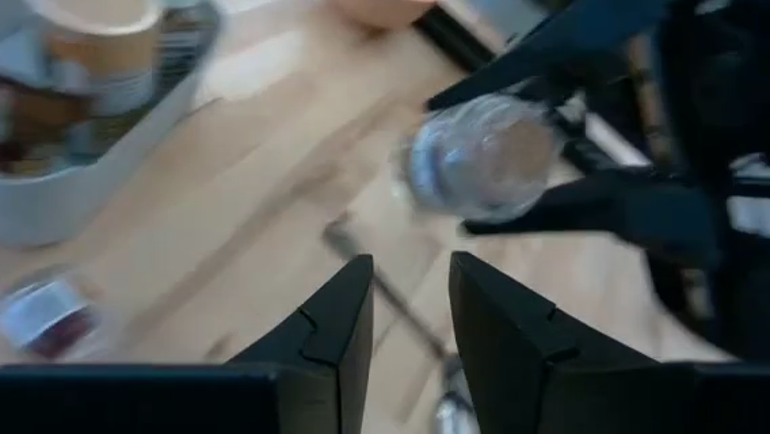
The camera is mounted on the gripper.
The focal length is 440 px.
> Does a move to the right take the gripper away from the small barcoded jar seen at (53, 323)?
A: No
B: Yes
B
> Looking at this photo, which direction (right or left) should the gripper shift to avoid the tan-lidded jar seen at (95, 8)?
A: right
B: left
A
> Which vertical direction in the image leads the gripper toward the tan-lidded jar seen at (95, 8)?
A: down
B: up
B
